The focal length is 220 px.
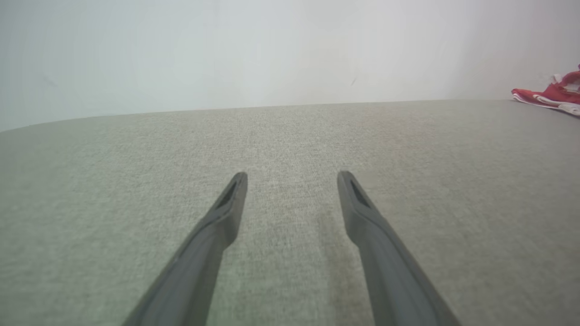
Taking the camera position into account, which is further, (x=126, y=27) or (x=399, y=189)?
(x=126, y=27)

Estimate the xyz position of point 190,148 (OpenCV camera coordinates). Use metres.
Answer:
(-0.092, -0.022, 0.202)

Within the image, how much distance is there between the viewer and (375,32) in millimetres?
451

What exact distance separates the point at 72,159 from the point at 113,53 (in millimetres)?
313

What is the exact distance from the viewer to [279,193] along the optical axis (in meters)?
0.151

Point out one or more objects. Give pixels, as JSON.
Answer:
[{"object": "garment", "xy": [550, 95]}]

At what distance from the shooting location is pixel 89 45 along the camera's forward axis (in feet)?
1.198

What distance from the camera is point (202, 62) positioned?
42.2 centimetres

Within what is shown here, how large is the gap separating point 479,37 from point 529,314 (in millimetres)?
649

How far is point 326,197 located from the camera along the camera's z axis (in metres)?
0.147

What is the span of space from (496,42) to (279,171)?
685mm

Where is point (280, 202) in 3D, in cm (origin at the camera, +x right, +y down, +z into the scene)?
(-0.6, 1.9, 14.3)

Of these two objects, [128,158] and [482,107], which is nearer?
[128,158]

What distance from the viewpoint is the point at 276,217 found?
13.1 cm

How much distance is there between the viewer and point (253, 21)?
1.318ft

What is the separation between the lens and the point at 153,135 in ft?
0.733

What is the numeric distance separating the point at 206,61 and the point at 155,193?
368mm

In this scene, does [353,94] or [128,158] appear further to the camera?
[353,94]
